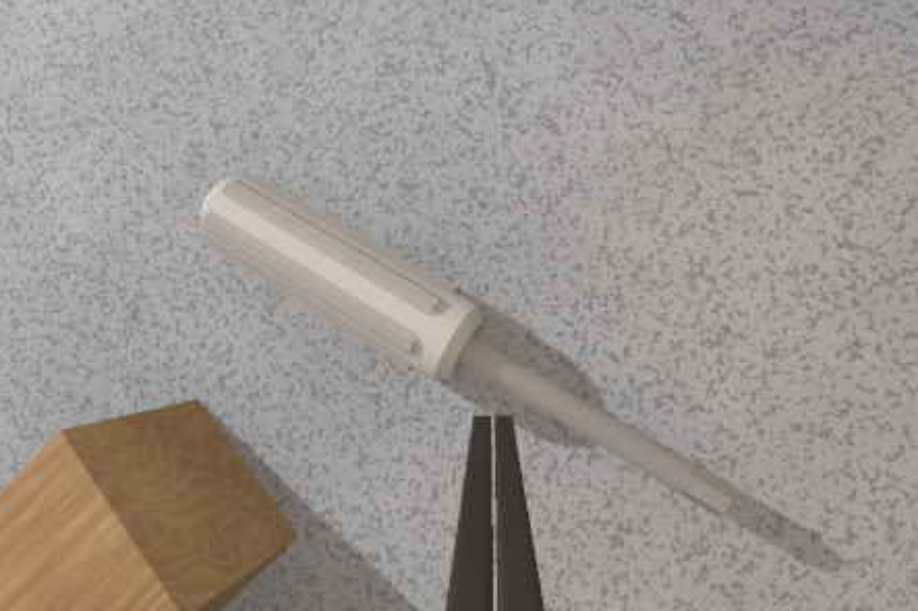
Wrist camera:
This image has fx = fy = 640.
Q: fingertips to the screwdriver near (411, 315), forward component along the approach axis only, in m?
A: about 0.036 m
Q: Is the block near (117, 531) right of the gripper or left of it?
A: left
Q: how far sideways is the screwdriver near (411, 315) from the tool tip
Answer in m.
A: 0.019 m left
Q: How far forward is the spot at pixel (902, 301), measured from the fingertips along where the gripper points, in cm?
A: about 3.7 cm
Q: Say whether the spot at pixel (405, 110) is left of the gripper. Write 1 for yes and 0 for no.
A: 1
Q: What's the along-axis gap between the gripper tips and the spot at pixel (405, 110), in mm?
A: about 90 mm
